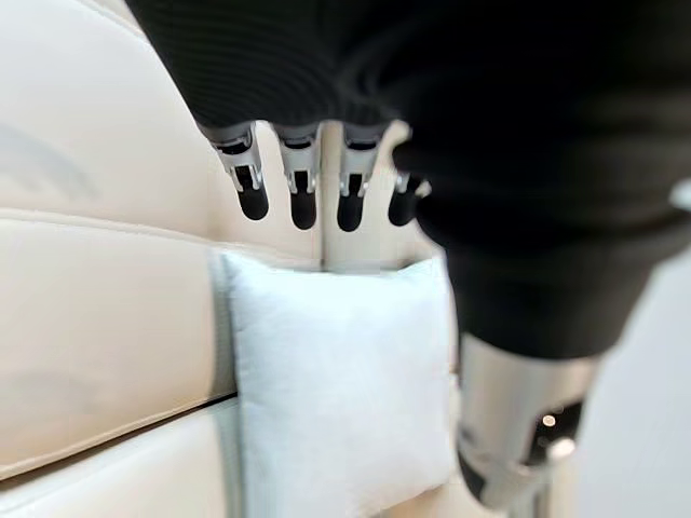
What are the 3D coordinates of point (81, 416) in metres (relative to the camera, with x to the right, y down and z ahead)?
(-0.218, 0.112, 0.275)

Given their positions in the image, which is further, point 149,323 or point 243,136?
point 149,323

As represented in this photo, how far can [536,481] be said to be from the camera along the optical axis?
8.3 cm

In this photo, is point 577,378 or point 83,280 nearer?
point 577,378

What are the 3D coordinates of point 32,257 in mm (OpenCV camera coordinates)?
(-221, -14, 236)

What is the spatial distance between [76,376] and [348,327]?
26.6 cm

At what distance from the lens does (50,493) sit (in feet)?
0.854

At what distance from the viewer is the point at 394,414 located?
460 millimetres

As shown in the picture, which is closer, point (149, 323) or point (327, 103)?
point (327, 103)

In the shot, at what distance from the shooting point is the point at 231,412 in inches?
16.84

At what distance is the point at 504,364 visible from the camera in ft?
0.230

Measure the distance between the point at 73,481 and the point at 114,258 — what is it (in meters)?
0.185

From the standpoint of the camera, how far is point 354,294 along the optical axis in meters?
0.449

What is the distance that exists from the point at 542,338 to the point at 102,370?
0.336m

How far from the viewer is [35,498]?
0.828 ft

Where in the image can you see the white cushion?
(346, 399)

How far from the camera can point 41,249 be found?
0.788 feet

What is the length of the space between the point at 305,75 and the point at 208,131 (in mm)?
46
